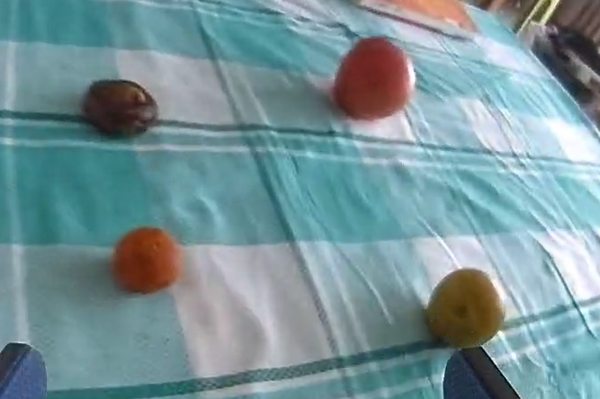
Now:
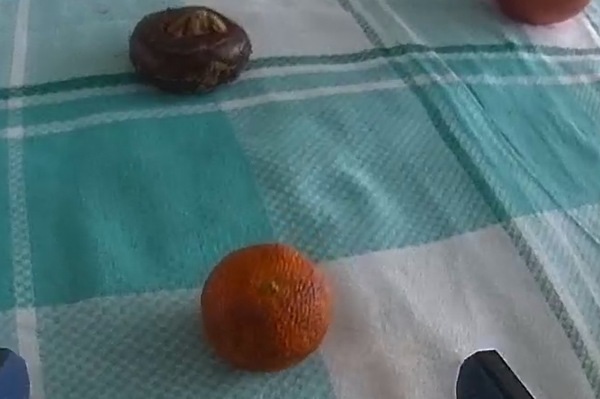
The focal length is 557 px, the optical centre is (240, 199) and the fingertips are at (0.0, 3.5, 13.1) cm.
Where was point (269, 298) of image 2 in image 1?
[151, 254]
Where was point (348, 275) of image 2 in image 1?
[192, 254]
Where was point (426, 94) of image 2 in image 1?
[261, 159]
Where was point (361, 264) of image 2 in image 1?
[201, 250]
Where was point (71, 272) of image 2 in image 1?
[43, 228]
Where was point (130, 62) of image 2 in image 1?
[82, 110]
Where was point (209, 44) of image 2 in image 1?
[133, 109]
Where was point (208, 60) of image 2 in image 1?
[131, 119]
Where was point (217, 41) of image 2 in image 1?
[138, 108]
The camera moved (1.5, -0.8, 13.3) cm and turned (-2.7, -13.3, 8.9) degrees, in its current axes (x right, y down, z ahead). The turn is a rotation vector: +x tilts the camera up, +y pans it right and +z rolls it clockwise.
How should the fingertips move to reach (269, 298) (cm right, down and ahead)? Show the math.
Match in image 1: (151, 254)
Lens distortion: small
Without the rotation = (151, 254) rotated by (2.7, 13.3, -8.9) degrees = (288, 230)
Parallax in y = 230 - 298 = -68 px
Pixels from centre = 230 - 199 = 31 px
Depth = (focal length · move down - pixels from centre · move ahead) / parallax = (557 · (-0.8) - 31 · 13.3) / (-68) = (-445.6 - 412.3) / (-68) = -857.9 / (-68) = 12.6 cm
Right of the camera = (x - centre x) · depth / focal length = (269 - 240) · 12.6 / 557 = 0.7 cm
Down from the camera = (y - centre y) · depth / focal length = (298 - 199) · 12.6 / 557 = 2.2 cm
Offset = (right, down, depth) - fingertips = (0.7, 2.2, 12.6) - (0.0, 3.5, 13.1) = (0.7, -1.3, -0.5) cm
Between the fingers? maybe
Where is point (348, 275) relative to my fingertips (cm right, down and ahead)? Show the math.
Match in image 1: (192, 254)
Lens distortion: small
Without the rotation = (192, 254) rotated by (2.7, 13.3, -8.9) degrees = (329, 225)
Parallax in y = 225 - 275 = -50 px
Pixels from centre = 225 - 199 = 26 px
Depth = (focal length · move down - pixels from centre · move ahead) / parallax = (557 · (-0.8) - 26 · 13.3) / (-50) = (-445.6 - 345.8) / (-50) = -791.4 / (-50) = 15.8 cm
Right of the camera = (x - centre x) · depth / focal length = (348 - 240) · 15.8 / 557 = 3.1 cm
Down from the camera = (y - centre y) · depth / focal length = (275 - 199) · 15.8 / 557 = 2.2 cm
Offset = (right, down, depth) - fingertips = (3.1, 2.2, 15.8) - (0.0, 3.5, 13.1) = (3.1, -1.3, 2.7) cm
Between the fingers? no
